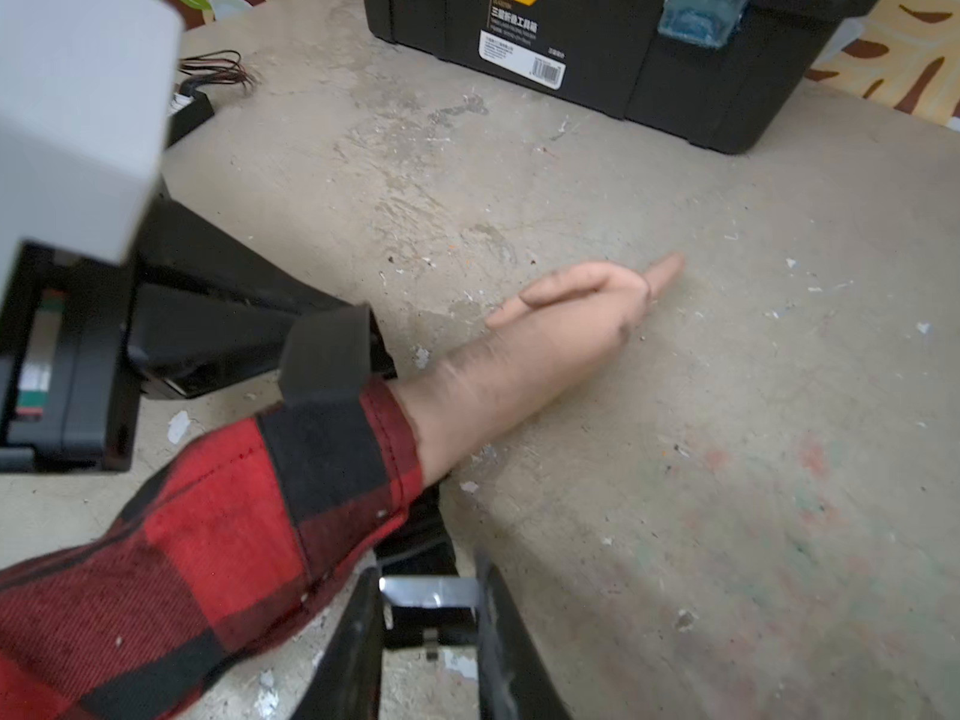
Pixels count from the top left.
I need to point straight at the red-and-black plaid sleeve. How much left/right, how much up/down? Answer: Left 0.082 m and down 0.015 m.
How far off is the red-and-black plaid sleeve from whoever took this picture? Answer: 0.102 m.
